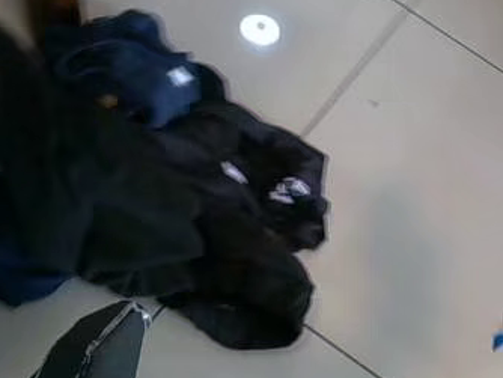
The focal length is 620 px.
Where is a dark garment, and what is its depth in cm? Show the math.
Pixel: (116, 62)
Endpoints: (55, 26), (199, 94)
Size in pixels = √((199 - 55)² + (94 - 26)²) = 159 px
True size ≈ 19.8 cm
Distance from the camera = focal length × true size / size in pixels = 620 × 19.8 / 159 = 77.2 cm
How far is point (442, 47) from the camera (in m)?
1.06
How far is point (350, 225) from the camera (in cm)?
90.3
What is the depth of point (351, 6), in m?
1.06
